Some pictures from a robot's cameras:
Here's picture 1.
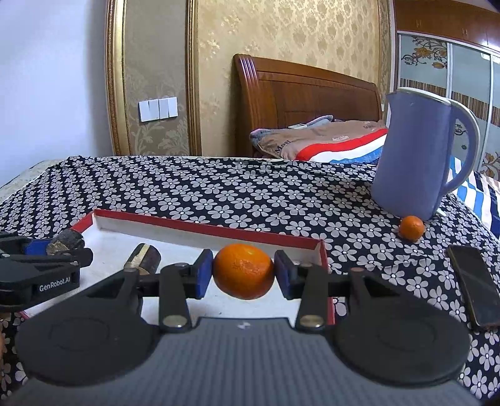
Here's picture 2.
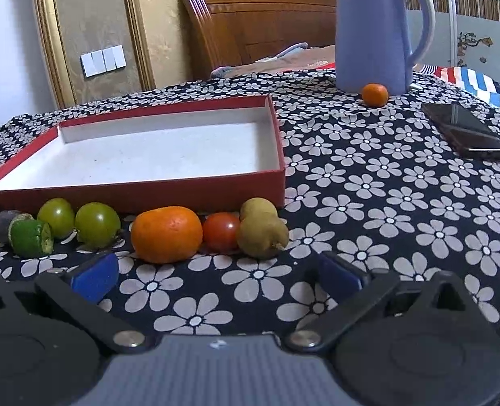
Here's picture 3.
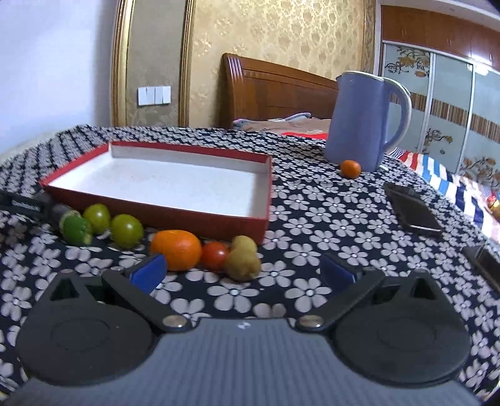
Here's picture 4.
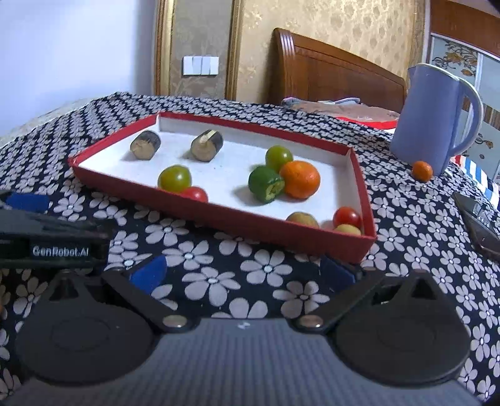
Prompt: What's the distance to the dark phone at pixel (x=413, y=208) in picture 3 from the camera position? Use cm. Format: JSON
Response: {"answer_cm": 31.7}

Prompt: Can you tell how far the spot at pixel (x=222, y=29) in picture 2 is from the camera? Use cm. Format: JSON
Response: {"answer_cm": 122.5}

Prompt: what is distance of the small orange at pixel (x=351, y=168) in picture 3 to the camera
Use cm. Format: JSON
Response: {"answer_cm": 43.4}

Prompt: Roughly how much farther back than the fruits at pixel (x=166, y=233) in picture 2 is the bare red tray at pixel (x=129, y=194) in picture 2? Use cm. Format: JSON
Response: {"answer_cm": 4.7}

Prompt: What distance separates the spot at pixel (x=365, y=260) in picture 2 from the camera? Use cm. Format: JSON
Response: {"answer_cm": 16.4}

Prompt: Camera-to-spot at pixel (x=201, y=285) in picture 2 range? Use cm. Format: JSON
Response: {"answer_cm": 16.4}

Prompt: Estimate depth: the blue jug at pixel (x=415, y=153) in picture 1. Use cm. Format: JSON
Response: {"answer_cm": 32.0}

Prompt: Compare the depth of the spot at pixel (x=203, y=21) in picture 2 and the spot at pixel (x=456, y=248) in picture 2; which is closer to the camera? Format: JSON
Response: {"answer": "spot at pixel (x=456, y=248) in picture 2"}

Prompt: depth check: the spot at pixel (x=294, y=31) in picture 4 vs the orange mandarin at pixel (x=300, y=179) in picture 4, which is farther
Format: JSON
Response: {"answer": "spot at pixel (x=294, y=31) in picture 4"}

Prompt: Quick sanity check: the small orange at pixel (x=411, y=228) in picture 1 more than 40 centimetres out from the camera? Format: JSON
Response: {"answer": false}

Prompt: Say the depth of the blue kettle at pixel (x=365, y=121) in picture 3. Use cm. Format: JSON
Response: {"answer_cm": 46.0}

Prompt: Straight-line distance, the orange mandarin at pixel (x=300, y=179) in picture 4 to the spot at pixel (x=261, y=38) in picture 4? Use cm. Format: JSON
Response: {"answer_cm": 118.5}

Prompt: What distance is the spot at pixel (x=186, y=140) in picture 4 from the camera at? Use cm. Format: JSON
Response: {"answer_cm": 35.3}

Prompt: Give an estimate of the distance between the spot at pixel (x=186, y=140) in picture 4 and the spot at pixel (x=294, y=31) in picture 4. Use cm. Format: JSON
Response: {"answer_cm": 125.0}

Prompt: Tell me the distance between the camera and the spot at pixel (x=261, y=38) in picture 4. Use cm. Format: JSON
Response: {"answer_cm": 105.7}

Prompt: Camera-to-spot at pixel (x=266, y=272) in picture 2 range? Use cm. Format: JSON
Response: {"answer_cm": 16.6}

